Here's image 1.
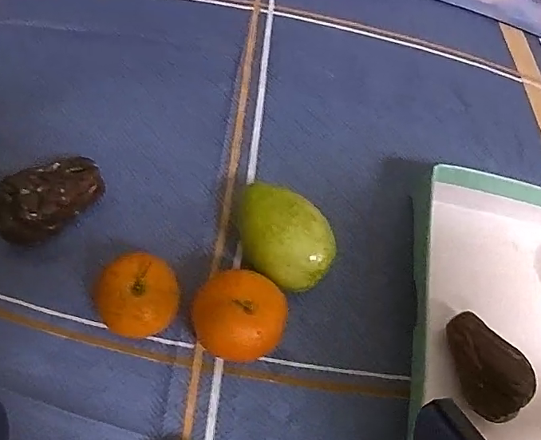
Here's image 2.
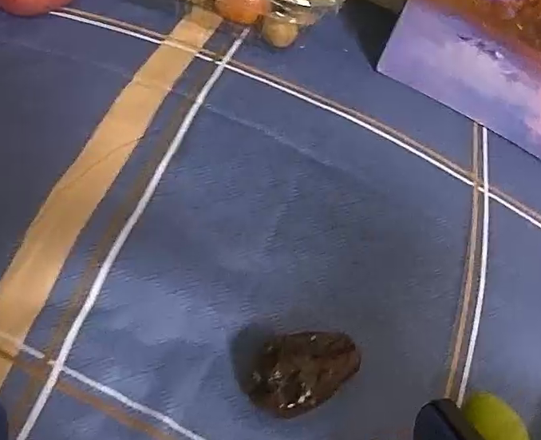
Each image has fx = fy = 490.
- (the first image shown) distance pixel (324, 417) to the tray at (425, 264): 0.080 m
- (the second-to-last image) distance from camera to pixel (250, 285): 0.193 m
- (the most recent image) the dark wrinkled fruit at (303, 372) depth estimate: 0.201 m
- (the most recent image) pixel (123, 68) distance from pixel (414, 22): 0.206 m
